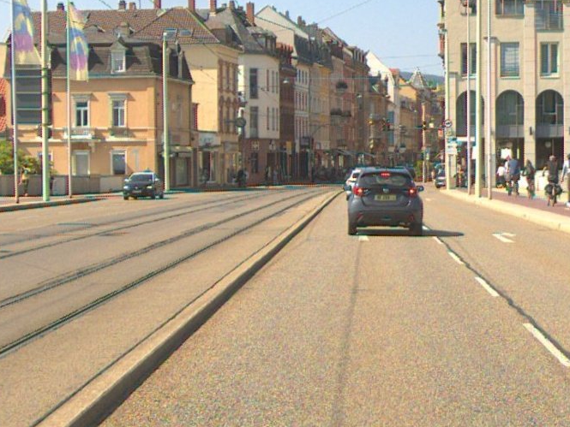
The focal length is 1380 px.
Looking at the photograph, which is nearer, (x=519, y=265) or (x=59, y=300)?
(x=59, y=300)

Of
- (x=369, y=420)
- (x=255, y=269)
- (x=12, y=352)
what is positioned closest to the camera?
(x=369, y=420)

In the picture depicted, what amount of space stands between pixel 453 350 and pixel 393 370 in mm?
1361

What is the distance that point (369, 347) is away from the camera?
11743 mm

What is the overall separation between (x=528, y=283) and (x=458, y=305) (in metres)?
3.17

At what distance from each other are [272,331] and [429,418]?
4.58 m

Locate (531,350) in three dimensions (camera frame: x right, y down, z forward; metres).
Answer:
(2.06, 1.09, 11.49)

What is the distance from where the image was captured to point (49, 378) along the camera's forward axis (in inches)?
375

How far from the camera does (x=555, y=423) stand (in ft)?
27.1

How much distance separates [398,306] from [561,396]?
600 cm

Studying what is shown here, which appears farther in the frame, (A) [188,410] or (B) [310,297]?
(B) [310,297]

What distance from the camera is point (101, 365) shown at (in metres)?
10.1

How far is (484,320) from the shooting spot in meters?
13.7

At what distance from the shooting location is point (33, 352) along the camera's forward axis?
1101cm

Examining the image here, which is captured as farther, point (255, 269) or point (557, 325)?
point (255, 269)

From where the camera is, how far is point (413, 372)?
10.3 m

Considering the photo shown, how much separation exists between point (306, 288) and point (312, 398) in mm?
8383

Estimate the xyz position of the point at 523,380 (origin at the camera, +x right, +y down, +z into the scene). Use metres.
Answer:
(1.70, 1.14, 9.84)

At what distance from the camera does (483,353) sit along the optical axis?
37.2 feet

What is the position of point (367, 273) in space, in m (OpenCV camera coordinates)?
(1.18, 0.82, 19.78)

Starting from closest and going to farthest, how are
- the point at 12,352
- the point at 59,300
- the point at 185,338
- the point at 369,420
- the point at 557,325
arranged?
the point at 369,420
the point at 12,352
the point at 185,338
the point at 557,325
the point at 59,300

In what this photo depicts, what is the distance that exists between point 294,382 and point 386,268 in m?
11.4

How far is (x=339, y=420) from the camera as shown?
8468 mm
